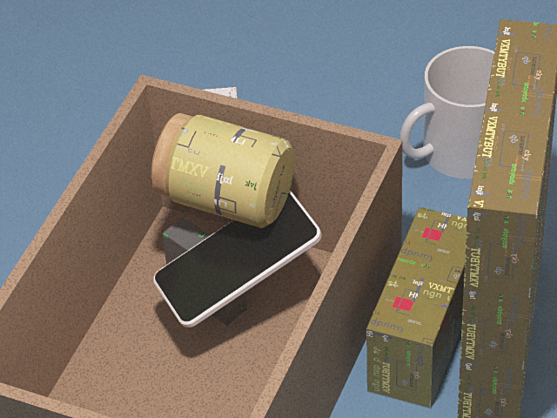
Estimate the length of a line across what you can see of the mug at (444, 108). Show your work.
Actual size ≈ 12.4 cm
Edges: (434, 168), (455, 47)
Apparent size = sqrt((455 - 434)^2 + (168 - 47)^2) = 123 px
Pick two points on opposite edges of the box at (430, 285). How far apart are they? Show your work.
Actual size ≈ 17.7 cm
Edges: (388, 395), (457, 216)
Apparent size = sqrt((457 - 388)^2 + (395 - 216)^2) = 192 px
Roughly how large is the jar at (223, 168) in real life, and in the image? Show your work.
Actual size ≈ 12.8 cm
Edges: (155, 148), (289, 188)
Apparent size = sqrt((289 - 155)^2 + (188 - 148)^2) = 140 px
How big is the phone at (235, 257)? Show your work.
Actual size ≈ 15.0 cm
Edges: (168, 303), (305, 211)
Apparent size = sqrt((305 - 168)^2 + (303 - 211)^2) = 165 px
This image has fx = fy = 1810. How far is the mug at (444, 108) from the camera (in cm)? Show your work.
Distance from the camera = focal length * actual size / apparent size = 1810 * 12.4 / 123 = 182.5 cm
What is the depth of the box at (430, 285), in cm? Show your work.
Distance from the camera = focal length * actual size / apparent size = 1810 * 17.7 / 192 = 166.9 cm
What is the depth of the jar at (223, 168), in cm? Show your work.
Distance from the camera = focal length * actual size / apparent size = 1810 * 12.8 / 140 = 165.5 cm
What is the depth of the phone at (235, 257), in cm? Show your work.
Distance from the camera = focal length * actual size / apparent size = 1810 * 15.0 / 165 = 164.5 cm
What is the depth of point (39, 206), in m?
1.827
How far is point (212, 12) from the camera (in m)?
2.019
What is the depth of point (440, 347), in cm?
161.1
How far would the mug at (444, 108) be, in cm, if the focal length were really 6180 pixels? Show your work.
Distance from the camera = focal length * actual size / apparent size = 6180 * 12.4 / 123 = 623.0 cm
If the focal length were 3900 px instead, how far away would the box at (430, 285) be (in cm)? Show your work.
Distance from the camera = focal length * actual size / apparent size = 3900 * 17.7 / 192 = 359.5 cm
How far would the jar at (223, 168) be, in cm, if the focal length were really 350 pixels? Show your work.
Distance from the camera = focal length * actual size / apparent size = 350 * 12.8 / 140 = 32.0 cm
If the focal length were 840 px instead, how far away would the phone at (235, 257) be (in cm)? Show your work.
Distance from the camera = focal length * actual size / apparent size = 840 * 15.0 / 165 = 76.4 cm
